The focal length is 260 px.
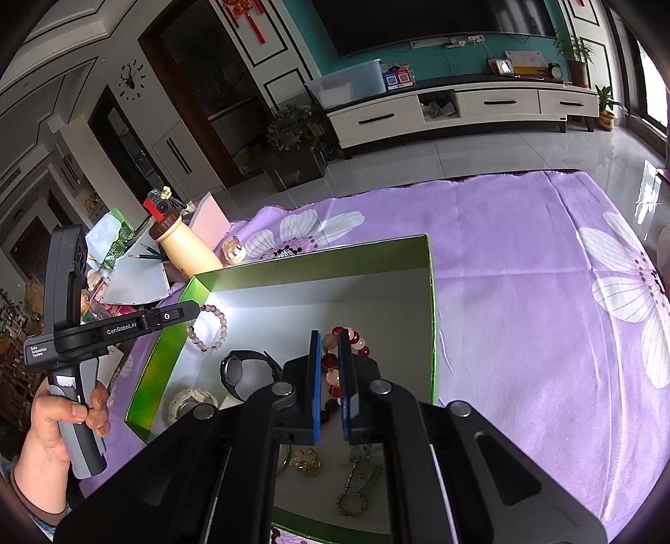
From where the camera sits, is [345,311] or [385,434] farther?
[345,311]

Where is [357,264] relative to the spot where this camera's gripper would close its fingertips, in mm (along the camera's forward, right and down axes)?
(91, 22, -43)

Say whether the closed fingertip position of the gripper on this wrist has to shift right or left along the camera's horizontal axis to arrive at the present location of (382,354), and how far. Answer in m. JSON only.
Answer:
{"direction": "right", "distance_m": 0.043}

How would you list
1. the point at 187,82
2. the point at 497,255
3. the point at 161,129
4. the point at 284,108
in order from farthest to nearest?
the point at 161,129 > the point at 187,82 > the point at 284,108 > the point at 497,255

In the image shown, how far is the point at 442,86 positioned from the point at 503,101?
40.9 centimetres

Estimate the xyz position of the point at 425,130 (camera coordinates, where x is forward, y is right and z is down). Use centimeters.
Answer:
(139.2, 60.2, -90.9)

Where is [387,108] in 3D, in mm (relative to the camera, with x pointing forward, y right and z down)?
(1338, 353, -1019)

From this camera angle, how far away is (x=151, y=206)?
0.342m

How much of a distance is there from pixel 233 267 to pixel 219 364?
0.390ft

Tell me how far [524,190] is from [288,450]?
1.343ft

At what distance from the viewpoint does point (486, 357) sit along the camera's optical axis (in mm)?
169

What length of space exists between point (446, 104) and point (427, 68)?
343mm

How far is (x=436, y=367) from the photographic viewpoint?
0.120 m

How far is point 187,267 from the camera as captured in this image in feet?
1.237

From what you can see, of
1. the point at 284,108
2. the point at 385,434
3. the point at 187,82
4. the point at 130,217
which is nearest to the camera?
the point at 385,434

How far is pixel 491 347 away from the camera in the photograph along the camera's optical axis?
17.3 centimetres

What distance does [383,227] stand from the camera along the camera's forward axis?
329 mm

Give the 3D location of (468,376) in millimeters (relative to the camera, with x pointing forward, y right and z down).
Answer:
(166, 105, 80)

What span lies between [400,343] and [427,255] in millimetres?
78

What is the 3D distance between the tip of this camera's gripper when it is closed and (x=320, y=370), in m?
0.039

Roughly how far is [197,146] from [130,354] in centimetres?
247.2

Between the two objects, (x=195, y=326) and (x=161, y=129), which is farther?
(x=161, y=129)

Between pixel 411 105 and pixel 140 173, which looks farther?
pixel 140 173

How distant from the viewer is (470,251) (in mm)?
246

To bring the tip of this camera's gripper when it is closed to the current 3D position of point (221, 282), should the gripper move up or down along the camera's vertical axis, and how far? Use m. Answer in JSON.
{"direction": "up", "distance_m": 0.024}

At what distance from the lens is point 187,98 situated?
187.7 centimetres

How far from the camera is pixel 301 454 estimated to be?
163 mm
